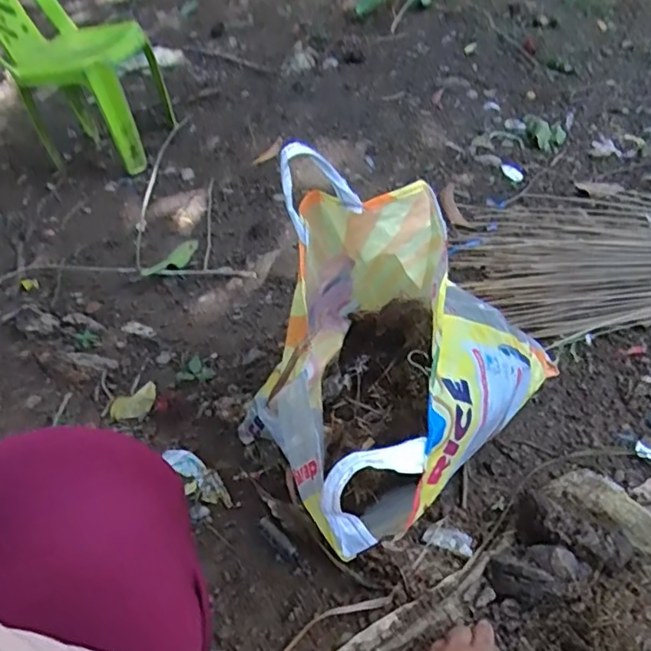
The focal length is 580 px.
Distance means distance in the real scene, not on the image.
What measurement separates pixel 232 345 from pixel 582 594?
544mm

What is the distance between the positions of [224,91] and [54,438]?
4.258ft

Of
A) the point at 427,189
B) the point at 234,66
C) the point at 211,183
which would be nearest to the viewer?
the point at 427,189

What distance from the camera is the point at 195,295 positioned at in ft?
3.119

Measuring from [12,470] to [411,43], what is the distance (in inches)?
60.79

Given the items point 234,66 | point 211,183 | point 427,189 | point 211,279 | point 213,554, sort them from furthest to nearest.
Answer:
1. point 234,66
2. point 211,183
3. point 211,279
4. point 213,554
5. point 427,189

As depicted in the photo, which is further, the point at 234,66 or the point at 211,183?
the point at 234,66

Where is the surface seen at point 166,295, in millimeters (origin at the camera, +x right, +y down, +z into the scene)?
(-263, -50, 964)

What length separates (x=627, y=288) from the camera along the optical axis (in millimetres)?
836

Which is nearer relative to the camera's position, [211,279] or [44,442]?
[44,442]

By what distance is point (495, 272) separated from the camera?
35.54 inches

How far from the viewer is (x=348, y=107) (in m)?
1.315

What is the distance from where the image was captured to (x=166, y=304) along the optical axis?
3.126 feet

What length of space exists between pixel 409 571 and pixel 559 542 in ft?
0.502

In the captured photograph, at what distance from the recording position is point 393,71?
1.434 meters

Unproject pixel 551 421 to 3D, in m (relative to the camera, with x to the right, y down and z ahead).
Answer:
(0.283, 0.121, 0.732)

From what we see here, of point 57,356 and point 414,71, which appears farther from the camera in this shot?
point 414,71

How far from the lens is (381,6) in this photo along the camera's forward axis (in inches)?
65.08

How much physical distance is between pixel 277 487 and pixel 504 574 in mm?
263

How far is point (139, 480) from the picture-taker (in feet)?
0.947

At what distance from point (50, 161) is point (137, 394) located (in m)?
0.822

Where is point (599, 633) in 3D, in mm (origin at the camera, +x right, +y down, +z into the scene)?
(251, 283, 536)

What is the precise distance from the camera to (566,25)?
5.301 feet
